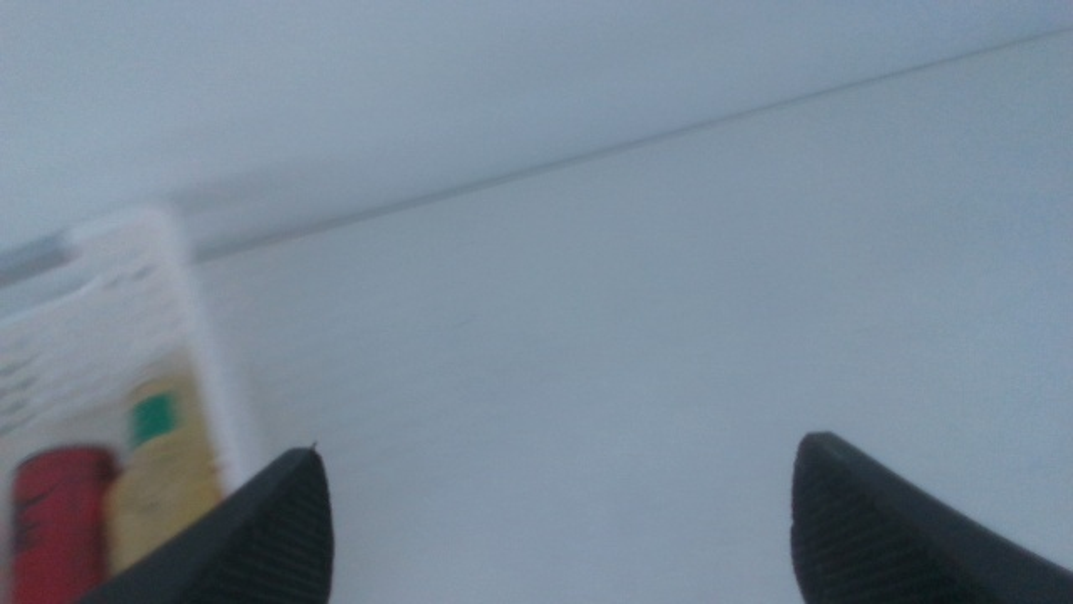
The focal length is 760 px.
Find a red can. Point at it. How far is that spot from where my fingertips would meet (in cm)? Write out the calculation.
Where the fingertips would meet: pixel (568, 488), depth ≈ 11.9 cm
Red can: pixel (64, 477), depth ≈ 44.5 cm
Forward = object depth - fingertip depth = 44.5 - 11.9 = 32.6 cm
Right of the fingertips ≈ -28.4 cm
Down from the fingertips ≈ 7.2 cm
Total distance = sqrt(forward^2 + right^2 + down^2) = sqrt(32.6^2 + (-28.4)^2 + 7.2^2) = 43.8 cm
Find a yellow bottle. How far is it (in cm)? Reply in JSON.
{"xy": [165, 489], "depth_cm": 43.2}
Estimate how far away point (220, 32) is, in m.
0.433
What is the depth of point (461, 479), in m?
0.483
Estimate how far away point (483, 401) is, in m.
0.511
